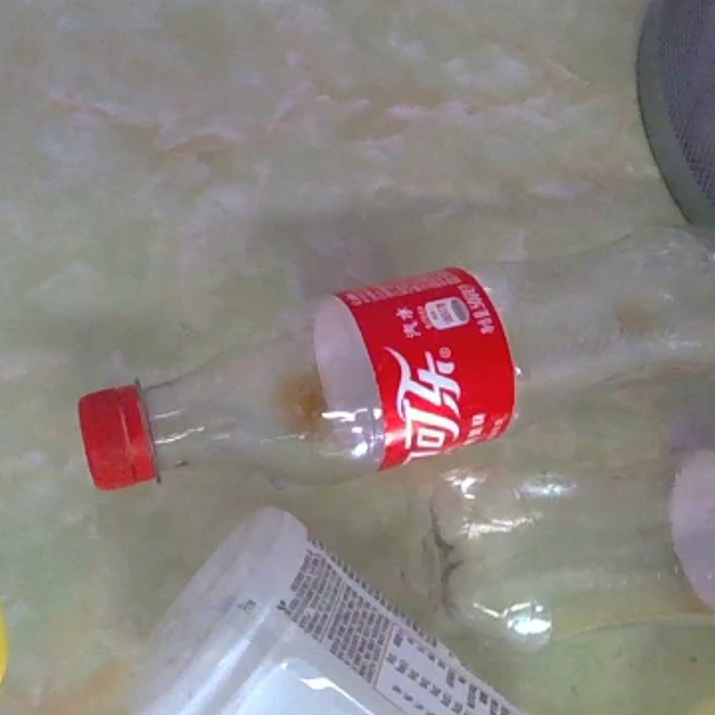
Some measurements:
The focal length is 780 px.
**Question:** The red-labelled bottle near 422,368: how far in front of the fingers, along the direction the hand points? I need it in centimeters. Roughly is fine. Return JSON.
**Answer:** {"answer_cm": 13}

